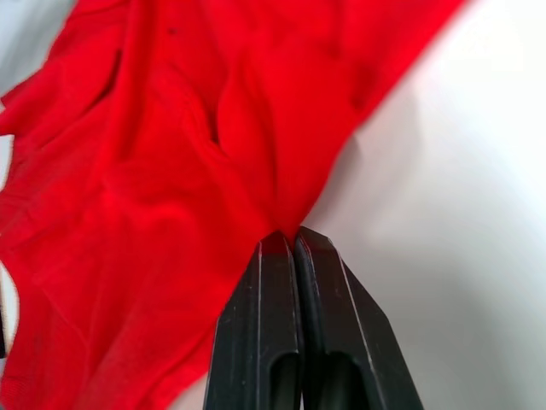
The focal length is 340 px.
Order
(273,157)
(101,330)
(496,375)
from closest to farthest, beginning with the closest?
(496,375) < (273,157) < (101,330)

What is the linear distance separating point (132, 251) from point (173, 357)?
0.052 meters

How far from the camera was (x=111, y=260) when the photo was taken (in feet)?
0.514

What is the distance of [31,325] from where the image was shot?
0.182 m

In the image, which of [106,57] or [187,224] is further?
[106,57]

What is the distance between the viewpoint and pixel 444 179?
9.5 centimetres

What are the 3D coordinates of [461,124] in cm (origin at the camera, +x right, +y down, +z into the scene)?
(5.5, -2.2, 9.6)

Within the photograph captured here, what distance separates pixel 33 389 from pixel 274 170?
17.3 centimetres

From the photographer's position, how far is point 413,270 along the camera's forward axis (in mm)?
93

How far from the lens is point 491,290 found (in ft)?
0.273

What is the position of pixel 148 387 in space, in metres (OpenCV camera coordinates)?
(-0.046, 0.069, 0.123)

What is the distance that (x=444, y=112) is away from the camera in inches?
3.89

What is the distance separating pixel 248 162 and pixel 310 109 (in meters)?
0.026

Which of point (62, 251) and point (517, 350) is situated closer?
point (517, 350)

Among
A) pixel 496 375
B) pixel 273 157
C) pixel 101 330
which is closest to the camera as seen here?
pixel 496 375

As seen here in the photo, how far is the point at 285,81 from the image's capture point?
0.359 ft

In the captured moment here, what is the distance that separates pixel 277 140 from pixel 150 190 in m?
0.071

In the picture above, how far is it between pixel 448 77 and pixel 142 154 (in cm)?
13.1

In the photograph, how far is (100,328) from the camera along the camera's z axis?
5.70 inches

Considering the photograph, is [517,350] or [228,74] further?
[228,74]

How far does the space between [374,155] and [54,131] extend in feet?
0.689

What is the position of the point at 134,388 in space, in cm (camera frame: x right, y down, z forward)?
(-5.2, 7.0, 12.5)

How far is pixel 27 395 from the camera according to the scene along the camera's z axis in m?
0.170
